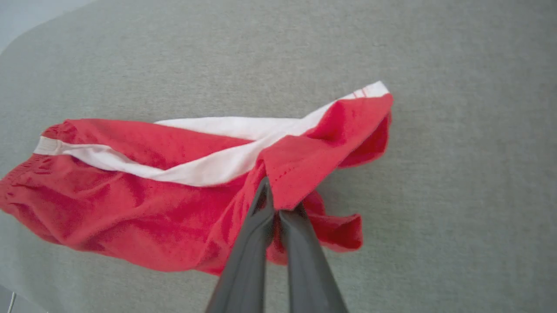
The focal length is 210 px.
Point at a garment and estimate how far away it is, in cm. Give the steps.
Position in the image: (128, 190)
Endpoints: (191, 119), (210, 273)
Apparent size = sqrt((210 - 191)**2 + (273 - 119)**2) = 155 px
Actual size ~ 13.1 cm
Depth = focal length * actual size / apparent size = 210 * 13.1 / 155 = 17.7 cm
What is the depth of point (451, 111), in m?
0.144
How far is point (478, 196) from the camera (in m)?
0.130
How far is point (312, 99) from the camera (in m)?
0.169
